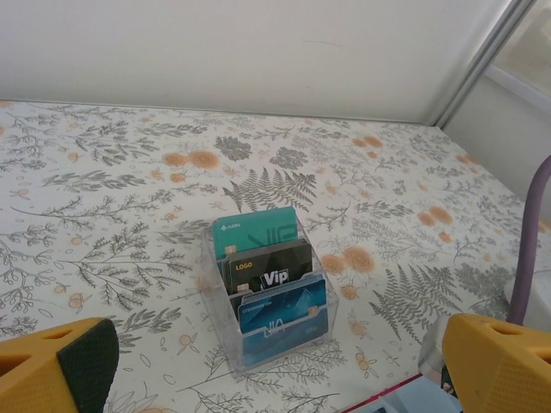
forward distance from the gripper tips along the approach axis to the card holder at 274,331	14 cm
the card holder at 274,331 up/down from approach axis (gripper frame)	down: 14 cm
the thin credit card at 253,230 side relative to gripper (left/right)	left
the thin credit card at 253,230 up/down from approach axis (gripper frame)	down: 9 cm
